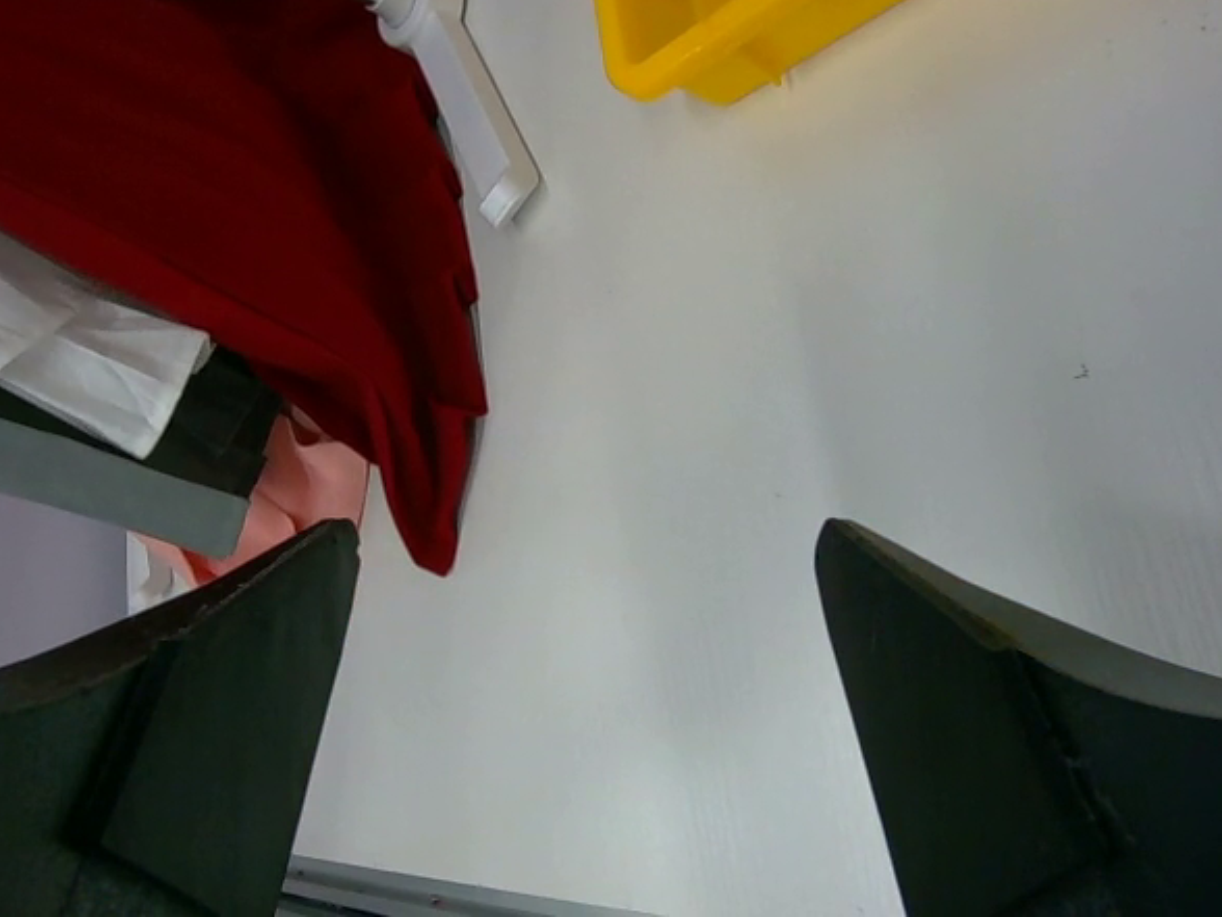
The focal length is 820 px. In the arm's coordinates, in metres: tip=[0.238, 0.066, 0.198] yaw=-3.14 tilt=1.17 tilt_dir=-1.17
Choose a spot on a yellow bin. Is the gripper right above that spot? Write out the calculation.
Yellow bin: pixel (736, 28)
Where the gripper would land: (952, 533)
Gap right in the image ≈ -0.040 m
Gap up in the image ≈ 0.180 m
Image right, in the arm's axes = (cos(yaw), sin(yaw)) = (cos(-3.14), sin(-3.14)) = (-1.000, -0.002)
Image up, in the arm's axes = (-sin(yaw), cos(yaw)) = (0.002, -1.000)
Move = gap right × image right + gap up × image up = -0.040 × (-1.000, -0.002) + 0.180 × (0.002, -1.000) = (0.040, -0.180) m
Target = tip + move = (0.238, 0.066) + (0.040, -0.180) = (0.278, -0.114) m
Distance to move = √(0.040² + (-0.180)²) = 0.184 m
Lined up (within 0.02 m)? 0.184 ≥ 0.02, so no
